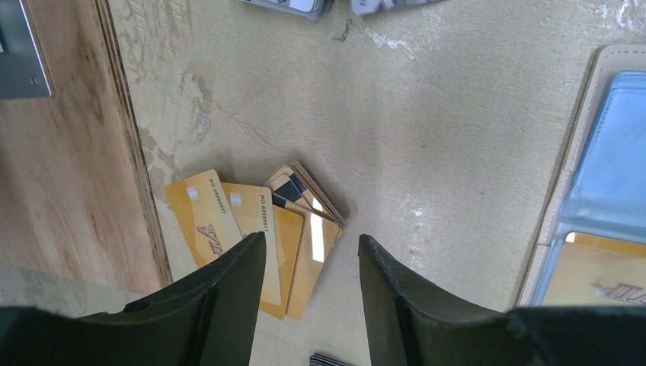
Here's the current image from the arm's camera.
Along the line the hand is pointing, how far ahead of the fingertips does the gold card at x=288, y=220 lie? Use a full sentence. Depth-wise, along the approach, the gold card at x=288, y=220 lies in front of the fingers by 3.9 cm.
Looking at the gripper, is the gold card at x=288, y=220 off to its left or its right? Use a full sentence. From the hand's current position, the gold card at x=288, y=220 is to the left.
